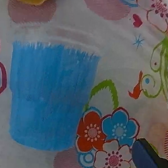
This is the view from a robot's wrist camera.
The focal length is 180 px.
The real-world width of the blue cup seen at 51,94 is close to 2.3 inches.
